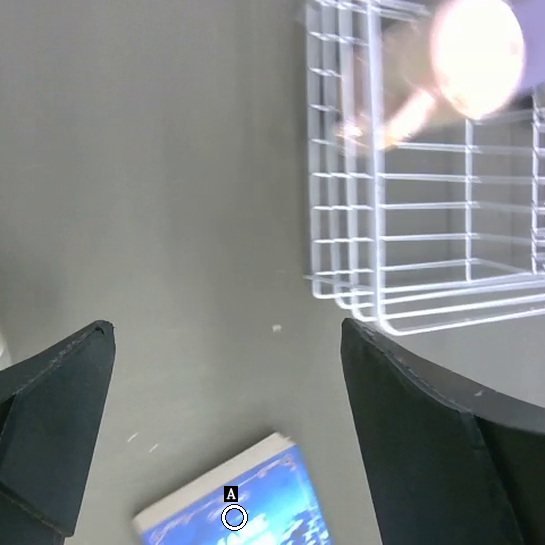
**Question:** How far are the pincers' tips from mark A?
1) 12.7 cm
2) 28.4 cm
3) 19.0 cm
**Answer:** 2

